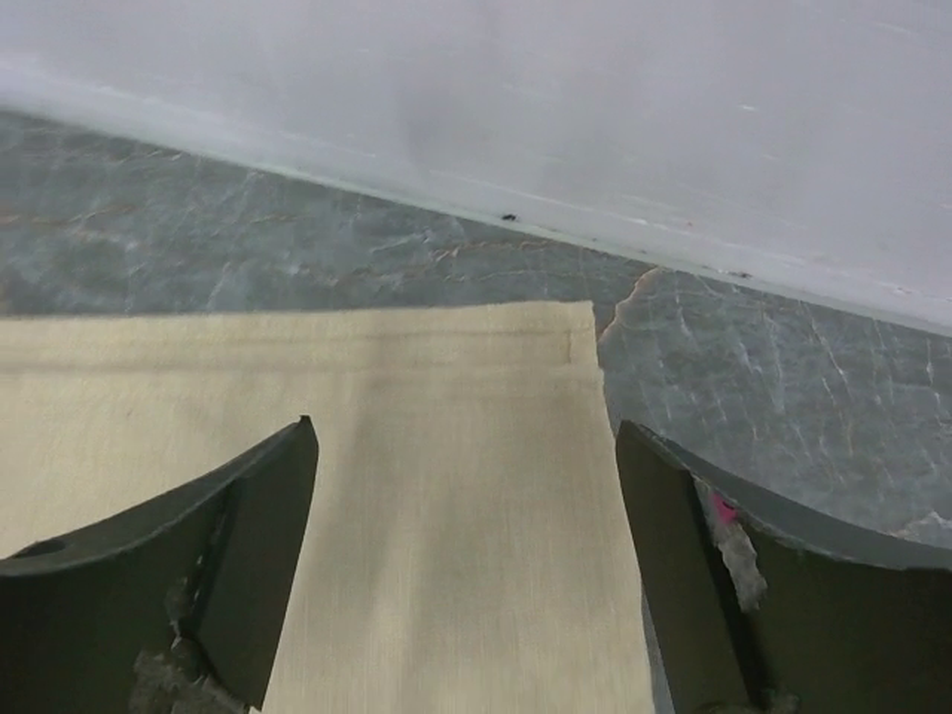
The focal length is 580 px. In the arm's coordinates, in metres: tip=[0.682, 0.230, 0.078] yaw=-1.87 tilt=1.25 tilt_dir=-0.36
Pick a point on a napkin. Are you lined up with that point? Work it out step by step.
Napkin: at (417, 446)
Going straight down, the gripper lands at: (440, 475)
Error right in the image ≈ -0.008 m
Error up in the image ≈ 0.009 m
Image right, in the arm's axes = (cos(yaw), sin(yaw)) = (cos(-1.87), sin(-1.87)) = (-0.295, -0.956)
Image up, in the arm's axes = (-sin(yaw), cos(yaw)) = (0.956, -0.295)
Move = error right * image right + error up * image up = -0.008 * (-0.295, -0.956) + 0.009 * (0.956, -0.295) = (0.011, 0.005) m
Target = tip + move = (0.682, 0.230) + (0.011, 0.005) = (0.693, 0.235) m
Length of the move = sqrt(0.011^2 + 0.005^2) = 0.012 m
Lined up (within 0.02 m)? 0.012 < 0.02, so yes
